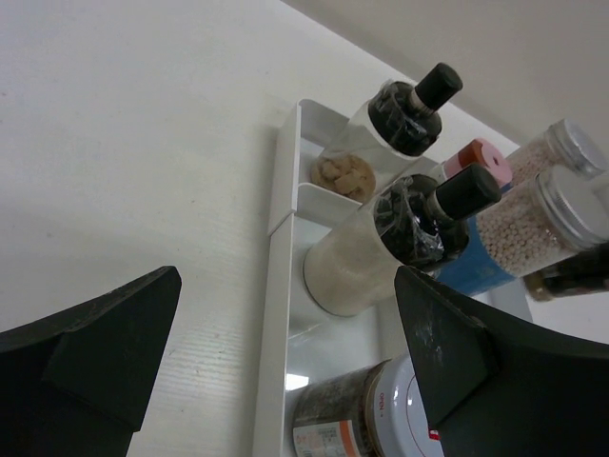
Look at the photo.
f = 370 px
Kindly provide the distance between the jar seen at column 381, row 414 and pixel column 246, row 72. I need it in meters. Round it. approx. 0.34 m
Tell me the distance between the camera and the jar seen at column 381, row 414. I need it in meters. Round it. approx. 0.16 m
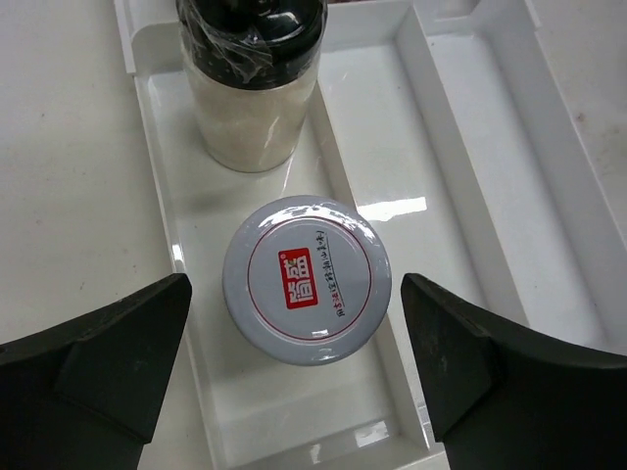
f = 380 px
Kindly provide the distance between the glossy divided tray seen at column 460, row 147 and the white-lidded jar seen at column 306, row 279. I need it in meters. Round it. approx. 0.16 m
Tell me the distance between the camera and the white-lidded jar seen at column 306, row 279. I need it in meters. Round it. approx. 0.14 m
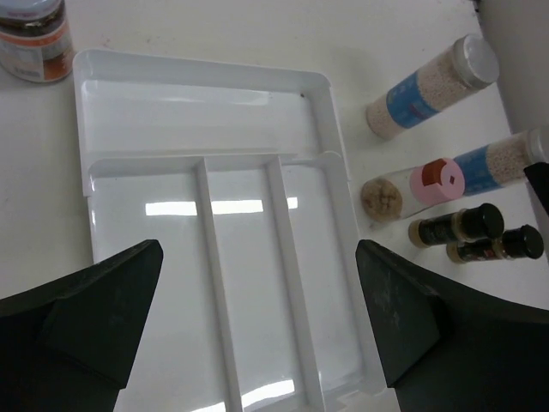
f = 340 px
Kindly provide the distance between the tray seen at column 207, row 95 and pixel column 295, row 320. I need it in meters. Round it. approx. 0.26 m
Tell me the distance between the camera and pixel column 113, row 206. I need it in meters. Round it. approx. 0.31 m
